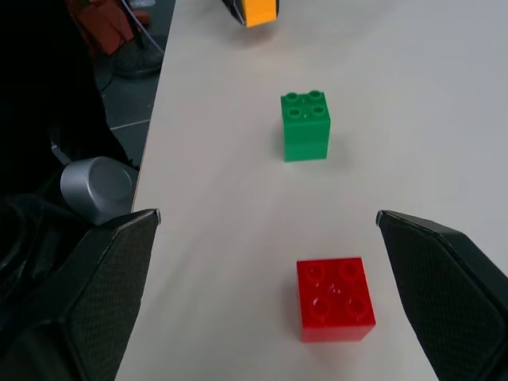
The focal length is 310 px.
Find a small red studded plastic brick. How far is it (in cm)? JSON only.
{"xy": [336, 305], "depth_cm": 13.2}
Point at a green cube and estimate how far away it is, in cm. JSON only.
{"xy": [305, 115], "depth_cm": 19.9}
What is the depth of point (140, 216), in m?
0.09
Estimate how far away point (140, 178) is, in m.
0.24
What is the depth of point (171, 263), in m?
0.19
